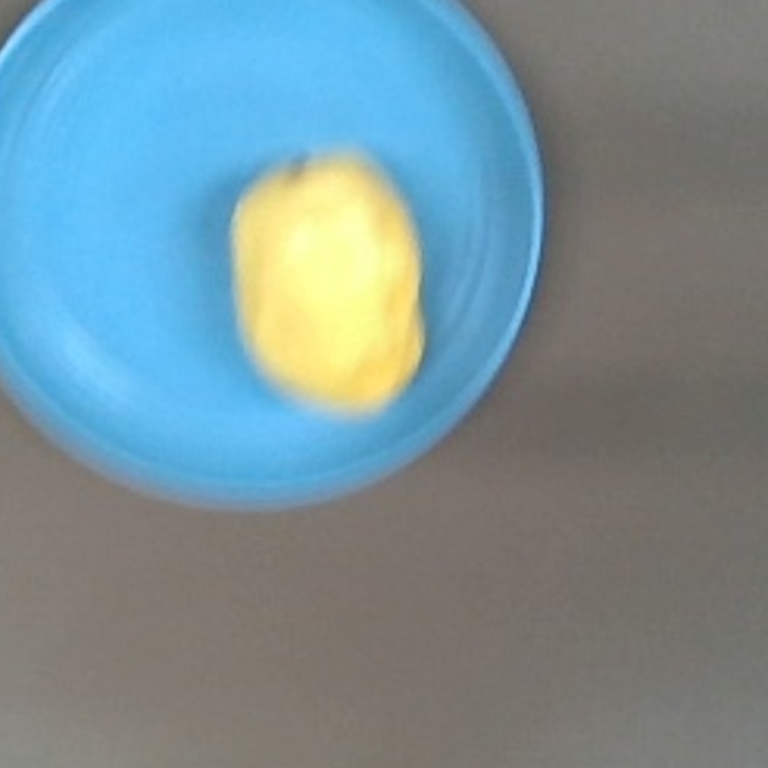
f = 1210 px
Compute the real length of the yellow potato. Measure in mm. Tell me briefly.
85 millimeters, roughly.
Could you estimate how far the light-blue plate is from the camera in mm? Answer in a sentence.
It's about 399 millimeters away.
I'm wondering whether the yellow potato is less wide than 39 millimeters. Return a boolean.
false
